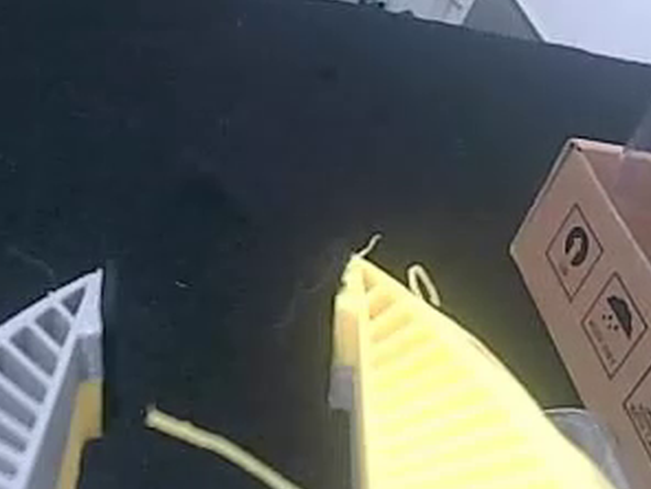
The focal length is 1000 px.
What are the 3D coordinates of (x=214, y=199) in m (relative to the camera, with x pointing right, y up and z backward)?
(-0.043, 0.017, -0.388)

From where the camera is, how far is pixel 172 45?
465 mm

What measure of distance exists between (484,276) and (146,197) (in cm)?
13.8

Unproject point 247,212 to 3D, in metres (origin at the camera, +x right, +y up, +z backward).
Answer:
(-0.030, 0.012, -0.388)

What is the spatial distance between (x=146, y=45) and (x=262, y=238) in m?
0.134

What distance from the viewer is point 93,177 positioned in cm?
37.7

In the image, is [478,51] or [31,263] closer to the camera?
[31,263]

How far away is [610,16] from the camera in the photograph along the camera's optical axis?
4.333 feet

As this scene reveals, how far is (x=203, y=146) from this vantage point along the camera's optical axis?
41.3cm

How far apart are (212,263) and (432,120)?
0.555 ft

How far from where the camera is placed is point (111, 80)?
0.428 metres

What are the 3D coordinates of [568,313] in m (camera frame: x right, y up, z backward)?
(0.090, -0.025, -0.390)

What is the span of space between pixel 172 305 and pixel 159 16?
195mm

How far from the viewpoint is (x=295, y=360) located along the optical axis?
34.2 cm

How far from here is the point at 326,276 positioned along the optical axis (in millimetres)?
379

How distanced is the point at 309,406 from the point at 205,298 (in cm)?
5.1

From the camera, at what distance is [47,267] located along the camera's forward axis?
0.334 m

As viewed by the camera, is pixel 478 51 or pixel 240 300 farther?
pixel 478 51

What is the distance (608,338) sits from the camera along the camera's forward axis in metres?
0.370

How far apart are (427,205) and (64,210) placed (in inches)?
6.17
